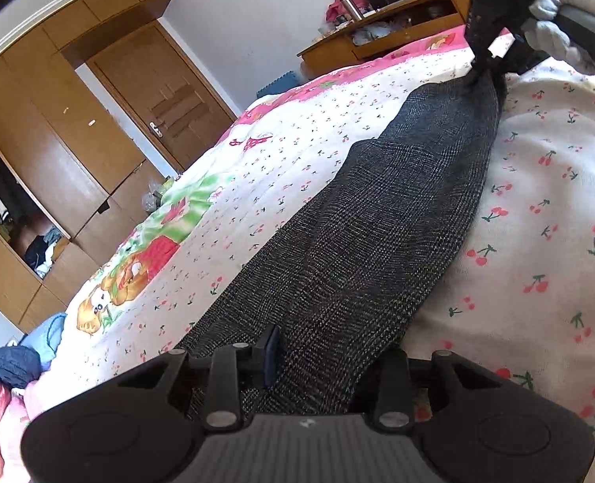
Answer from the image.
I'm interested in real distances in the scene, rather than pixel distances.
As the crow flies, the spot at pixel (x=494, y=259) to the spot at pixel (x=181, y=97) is 122in.
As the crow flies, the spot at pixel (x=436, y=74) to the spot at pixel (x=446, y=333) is 17in.
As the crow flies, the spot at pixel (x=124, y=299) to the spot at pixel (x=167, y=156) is 95in.
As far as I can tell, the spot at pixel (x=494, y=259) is 5in from the camera.
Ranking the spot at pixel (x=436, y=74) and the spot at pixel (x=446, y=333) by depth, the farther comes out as the spot at pixel (x=436, y=74).
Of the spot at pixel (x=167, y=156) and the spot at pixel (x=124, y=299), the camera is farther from the spot at pixel (x=167, y=156).
